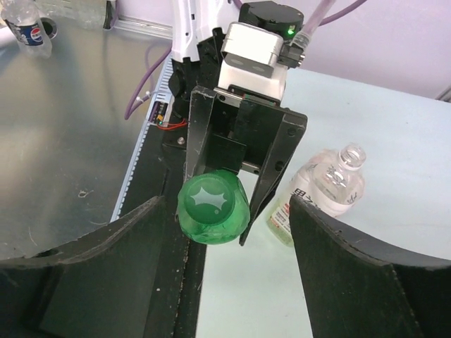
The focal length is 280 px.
[request] How big is the sideways gap from the hand to the green bottle, and which way, in centimetres?
[reply] For the green bottle: 0.7 cm to the left.
[request] Depth reading at the green bottle, in centimetres?
[reply] Depth: 15.9 cm.
